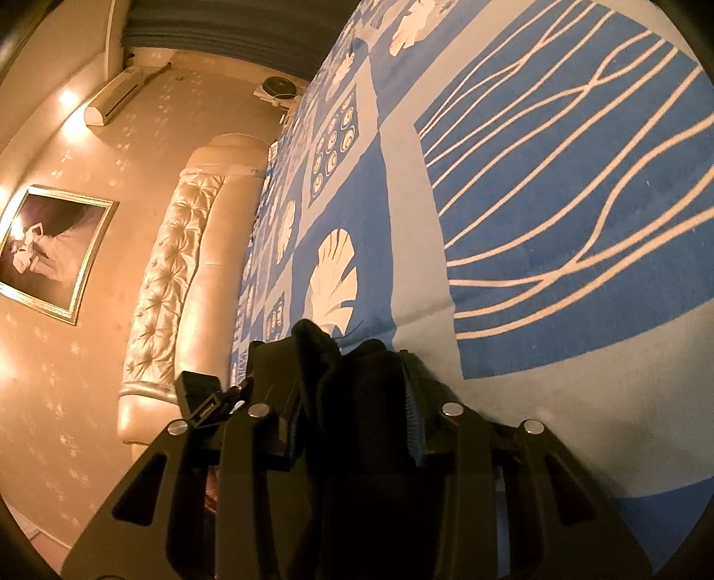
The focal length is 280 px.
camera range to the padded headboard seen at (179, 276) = 1.151 metres.
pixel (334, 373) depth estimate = 0.104 metres.
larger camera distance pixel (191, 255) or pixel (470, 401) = Pixel (191, 255).
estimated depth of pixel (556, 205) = 0.069 metres.
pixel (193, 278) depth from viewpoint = 1.161 metres.
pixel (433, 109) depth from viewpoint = 0.141 metres.
